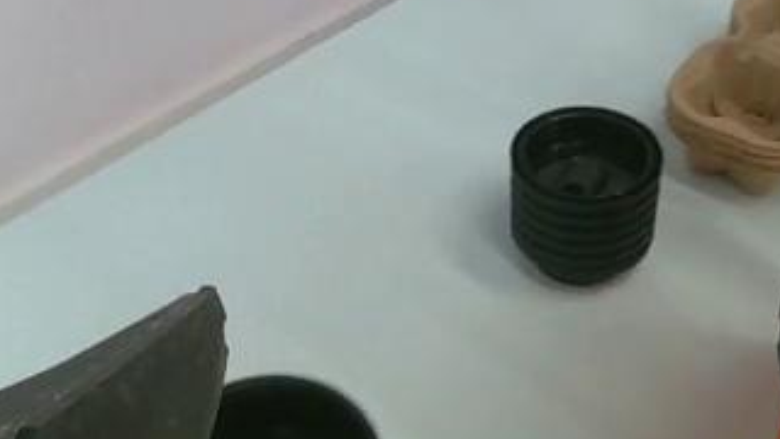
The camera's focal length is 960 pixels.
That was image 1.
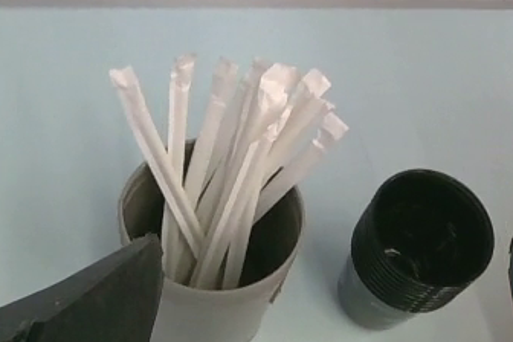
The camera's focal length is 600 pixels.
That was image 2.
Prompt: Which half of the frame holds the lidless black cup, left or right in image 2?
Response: Right

